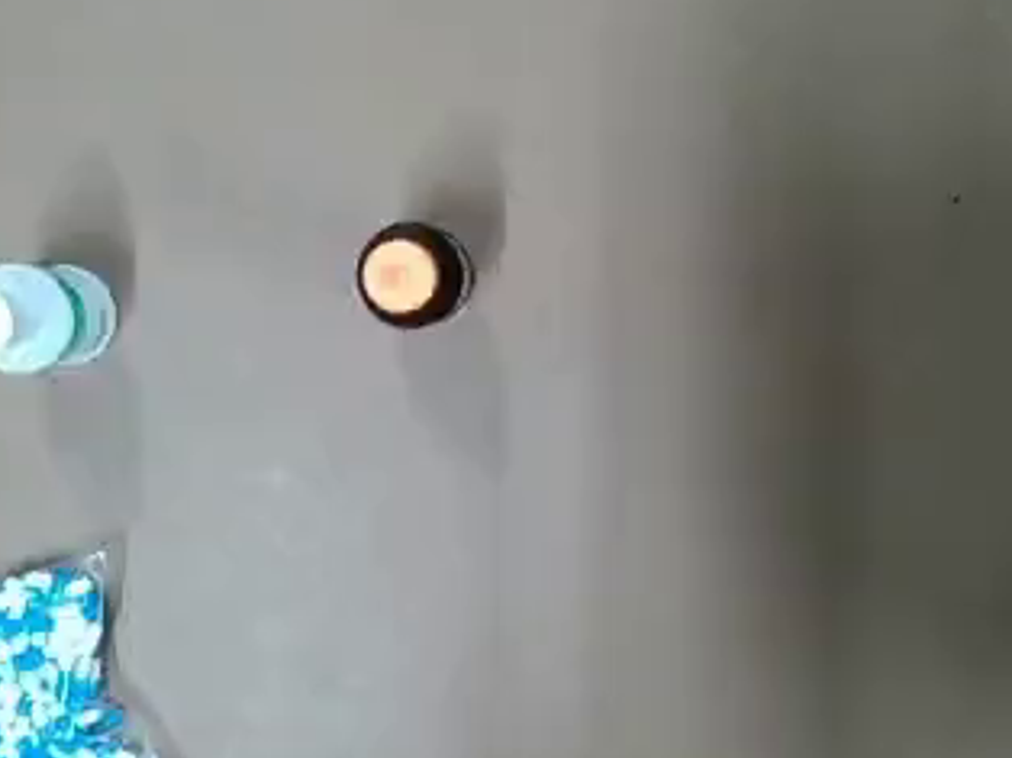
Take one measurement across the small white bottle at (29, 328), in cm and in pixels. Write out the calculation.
Actual size ≈ 4.8 cm
Endpoints: (29, 262), (29, 375)
Size in pixels = 375 - 262 = 113 px
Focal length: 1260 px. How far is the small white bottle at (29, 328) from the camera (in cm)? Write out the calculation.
Distance from the camera = focal length · actual size / size in pixels = 1260 · 4.8 / 113 = 53.5 cm
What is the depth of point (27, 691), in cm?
60.6
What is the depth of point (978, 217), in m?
0.594
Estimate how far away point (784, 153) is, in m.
0.589
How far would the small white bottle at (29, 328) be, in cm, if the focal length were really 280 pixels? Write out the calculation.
Distance from the camera = focal length · actual size / size in pixels = 280 · 4.8 / 113 = 11.9 cm
